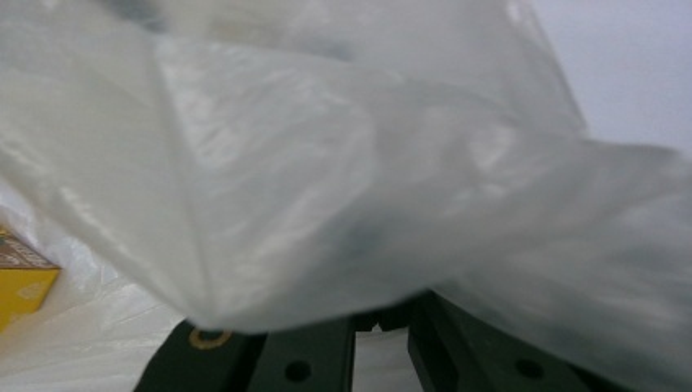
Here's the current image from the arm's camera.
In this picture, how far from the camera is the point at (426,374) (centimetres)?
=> 7.2 centimetres.
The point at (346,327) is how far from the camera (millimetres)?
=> The depth is 56 millimetres.
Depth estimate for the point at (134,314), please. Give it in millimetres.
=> 105 millimetres from the camera.
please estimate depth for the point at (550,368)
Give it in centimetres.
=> The camera is 4.9 centimetres from the point at (550,368).
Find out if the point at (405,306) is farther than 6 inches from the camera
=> nope
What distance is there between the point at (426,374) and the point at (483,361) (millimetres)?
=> approx 26 millimetres
